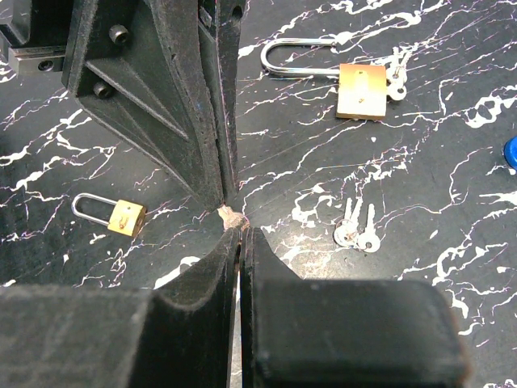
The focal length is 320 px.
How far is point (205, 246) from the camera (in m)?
0.291
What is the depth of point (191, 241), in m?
0.294
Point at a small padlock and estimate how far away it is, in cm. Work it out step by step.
Position in the image: (126, 220)
Edge pixels: (104, 225), (111, 199)
Apparent size = sqrt((111 - 104)^2 + (225 - 199)^2) = 27 px
Actual size: about 2.5 cm
Depth = focal length * actual size / apparent size = 320 * 2.5 / 27 = 29.6 cm
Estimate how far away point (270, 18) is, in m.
0.353
